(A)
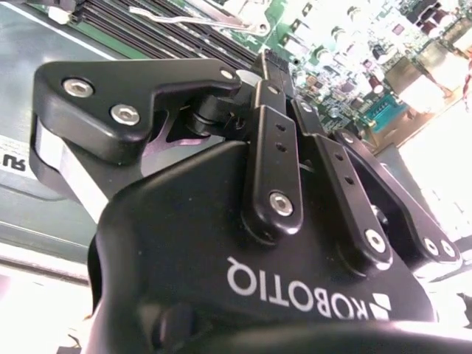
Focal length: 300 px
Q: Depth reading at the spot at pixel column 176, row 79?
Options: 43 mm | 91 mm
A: 91 mm
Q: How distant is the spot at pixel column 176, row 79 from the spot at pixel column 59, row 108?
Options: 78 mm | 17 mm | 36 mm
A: 36 mm
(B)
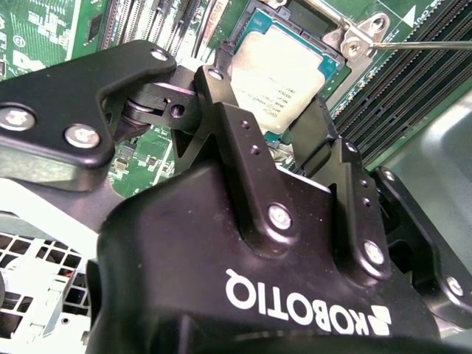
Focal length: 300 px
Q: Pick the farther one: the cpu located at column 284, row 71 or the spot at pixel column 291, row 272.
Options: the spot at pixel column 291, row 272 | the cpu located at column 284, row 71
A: the cpu located at column 284, row 71
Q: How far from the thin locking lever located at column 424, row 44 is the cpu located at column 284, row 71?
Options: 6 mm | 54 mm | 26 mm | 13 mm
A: 54 mm
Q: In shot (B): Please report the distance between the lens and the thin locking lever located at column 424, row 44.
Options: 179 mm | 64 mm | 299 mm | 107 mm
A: 107 mm
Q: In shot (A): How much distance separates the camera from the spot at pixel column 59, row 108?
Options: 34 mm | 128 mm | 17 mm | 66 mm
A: 66 mm
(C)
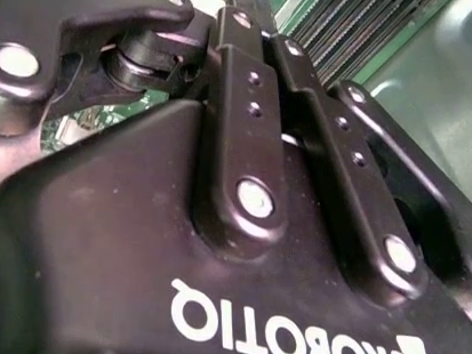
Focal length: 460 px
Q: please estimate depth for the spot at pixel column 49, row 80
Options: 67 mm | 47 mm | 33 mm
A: 67 mm
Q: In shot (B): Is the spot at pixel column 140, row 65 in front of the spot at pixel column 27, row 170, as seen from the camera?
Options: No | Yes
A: No
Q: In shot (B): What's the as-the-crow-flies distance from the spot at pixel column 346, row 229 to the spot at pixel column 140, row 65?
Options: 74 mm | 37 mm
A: 74 mm
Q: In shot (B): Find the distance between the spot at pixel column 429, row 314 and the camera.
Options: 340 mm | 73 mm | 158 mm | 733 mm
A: 73 mm
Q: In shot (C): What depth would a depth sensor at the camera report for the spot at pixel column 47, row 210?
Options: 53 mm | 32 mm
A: 53 mm
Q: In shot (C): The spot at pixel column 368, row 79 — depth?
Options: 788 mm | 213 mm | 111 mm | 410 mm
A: 213 mm
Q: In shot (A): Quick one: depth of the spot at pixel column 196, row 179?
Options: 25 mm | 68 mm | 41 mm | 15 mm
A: 68 mm
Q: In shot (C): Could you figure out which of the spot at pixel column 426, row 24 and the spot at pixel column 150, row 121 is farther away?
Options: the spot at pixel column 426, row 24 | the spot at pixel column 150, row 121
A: the spot at pixel column 426, row 24
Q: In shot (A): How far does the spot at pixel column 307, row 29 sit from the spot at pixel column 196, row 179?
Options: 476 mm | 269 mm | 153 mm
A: 153 mm
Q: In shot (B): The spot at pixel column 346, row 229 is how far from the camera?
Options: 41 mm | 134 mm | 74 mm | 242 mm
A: 74 mm
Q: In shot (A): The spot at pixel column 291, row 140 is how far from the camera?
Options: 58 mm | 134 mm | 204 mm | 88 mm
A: 88 mm
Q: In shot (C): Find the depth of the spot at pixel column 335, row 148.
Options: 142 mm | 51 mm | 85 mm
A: 85 mm
